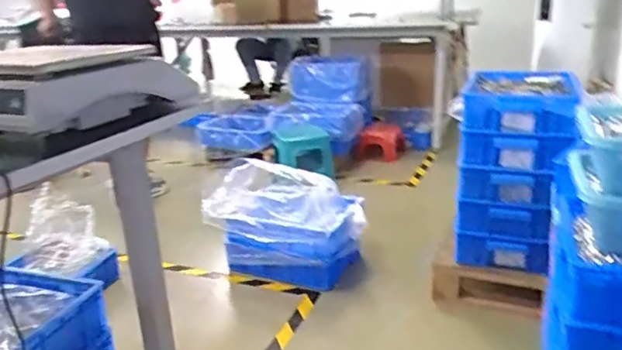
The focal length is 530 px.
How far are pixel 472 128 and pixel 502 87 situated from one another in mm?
224

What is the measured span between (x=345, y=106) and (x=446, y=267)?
4.118ft

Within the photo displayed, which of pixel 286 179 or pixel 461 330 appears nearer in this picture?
pixel 461 330

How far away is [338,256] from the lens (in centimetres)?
174.2

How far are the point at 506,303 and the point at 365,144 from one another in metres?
1.410

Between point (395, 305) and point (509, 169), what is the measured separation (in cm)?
53.7

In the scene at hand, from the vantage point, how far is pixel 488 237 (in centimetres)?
157.9

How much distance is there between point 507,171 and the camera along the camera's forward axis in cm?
148.4

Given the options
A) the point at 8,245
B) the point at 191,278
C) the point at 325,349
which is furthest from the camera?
the point at 8,245

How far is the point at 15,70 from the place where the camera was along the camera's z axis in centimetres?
69.0

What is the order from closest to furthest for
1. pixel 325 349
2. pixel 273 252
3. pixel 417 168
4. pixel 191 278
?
pixel 325 349 < pixel 273 252 < pixel 191 278 < pixel 417 168

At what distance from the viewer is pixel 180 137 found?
284.9 centimetres

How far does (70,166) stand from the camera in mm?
683

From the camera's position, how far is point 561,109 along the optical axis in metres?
1.399

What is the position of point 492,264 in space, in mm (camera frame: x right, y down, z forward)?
(544, 269, 1603)

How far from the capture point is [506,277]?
1.588 meters

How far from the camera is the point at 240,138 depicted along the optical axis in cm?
289.7

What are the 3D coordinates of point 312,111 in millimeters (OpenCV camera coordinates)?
(6, -314, 2653)

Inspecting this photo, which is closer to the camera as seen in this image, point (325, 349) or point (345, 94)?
point (325, 349)

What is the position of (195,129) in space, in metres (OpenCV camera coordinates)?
(-0.612, -0.241, 2.834)

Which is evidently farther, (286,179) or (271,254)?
(286,179)

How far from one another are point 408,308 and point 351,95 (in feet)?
4.811
